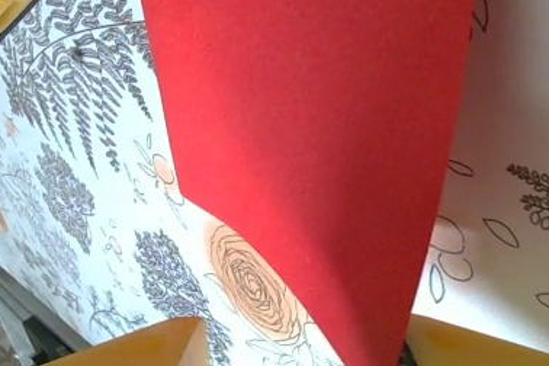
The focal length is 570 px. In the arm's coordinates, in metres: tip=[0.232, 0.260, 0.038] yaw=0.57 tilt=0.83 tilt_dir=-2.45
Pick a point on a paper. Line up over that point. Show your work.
Paper: at (314, 51)
Where the gripper would land: (373, 277)
Error right in the image ≈ -0.018 m
Error up in the image ≈ 0.038 m
Image right, in the arm's axes = (cos(yaw), sin(yaw)) = (cos(0.57), sin(0.57)) = (0.842, 0.540)
Image up, in the arm's axes = (-sin(yaw), cos(yaw)) = (-0.540, 0.842)
Move = error right · image right + error up · image up = -0.018 · (0.842, 0.540) + 0.038 · (-0.540, 0.842) = (-0.036, 0.022) m
Target = tip + move = (0.232, 0.260) + (-0.036, 0.022) = (0.196, 0.282) m
Length of the move = √((-0.036)² + 0.022²) = 0.042 m
Already lined up (within 0.02 m)? 0.042 ≥ 0.02, so no
